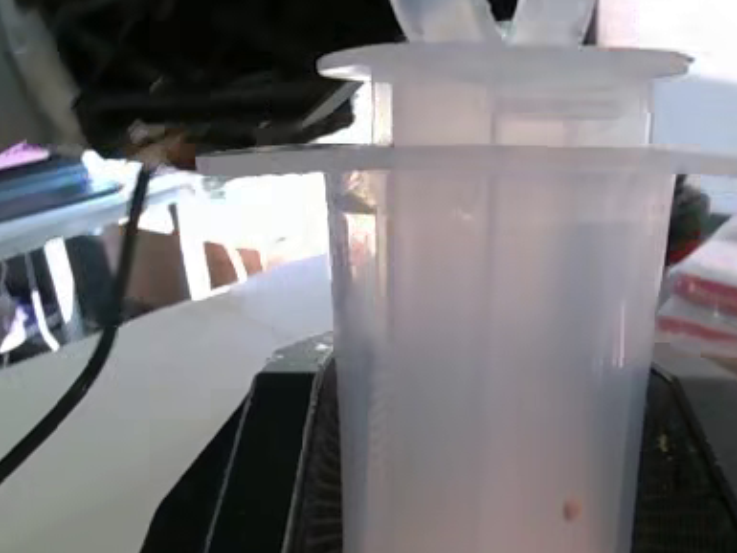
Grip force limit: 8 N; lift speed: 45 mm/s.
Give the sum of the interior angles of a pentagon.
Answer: 540 degrees
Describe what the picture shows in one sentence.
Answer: A large translucent plastic syringe-like object stands upright close to the camera, with a black object behind it, a pale surface, a dark cable to the left and a cluttered, brightly lit background.
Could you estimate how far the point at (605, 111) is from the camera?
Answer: about 7.3 cm
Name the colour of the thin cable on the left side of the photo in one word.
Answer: Black
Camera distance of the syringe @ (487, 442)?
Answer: about 7.5 cm
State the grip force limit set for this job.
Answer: 8 N
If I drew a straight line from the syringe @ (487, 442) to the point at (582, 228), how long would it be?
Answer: about 2.3 cm
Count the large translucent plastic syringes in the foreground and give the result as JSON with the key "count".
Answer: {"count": 1}
